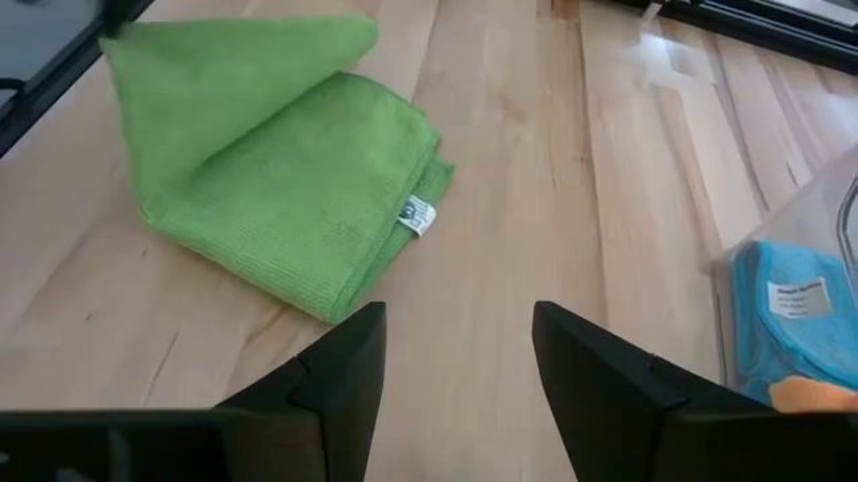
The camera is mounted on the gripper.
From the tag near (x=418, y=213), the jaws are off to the right as seen in the photo.
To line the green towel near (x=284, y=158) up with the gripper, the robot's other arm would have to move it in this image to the right.
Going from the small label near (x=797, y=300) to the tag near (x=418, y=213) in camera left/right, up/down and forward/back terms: 8.5 inches left, 2.0 inches up and 0.3 inches forward.
